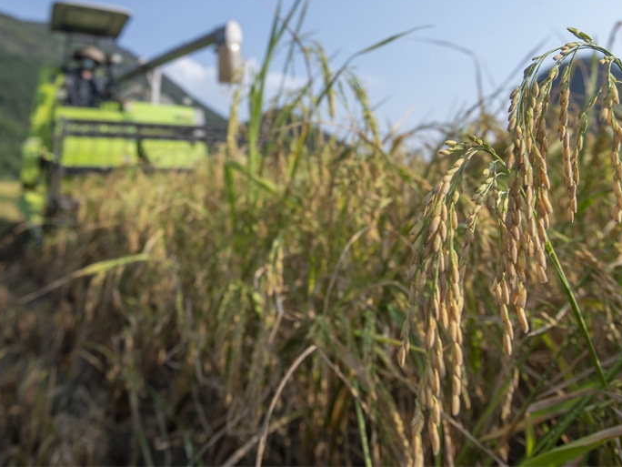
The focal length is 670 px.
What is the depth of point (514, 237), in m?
0.283
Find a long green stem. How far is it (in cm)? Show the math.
Position in the image: (576, 312)
Opposite edges: (547, 241), (607, 387)
Size in the image = √((607 − 547)² + (387 − 241)²) = 158 px
Actual size ≈ 7.5 cm
Depth = focal length × actual size / size in the image = 670 × 7.5 / 158 = 31.8 cm
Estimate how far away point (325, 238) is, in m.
0.433
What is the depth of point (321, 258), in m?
0.439
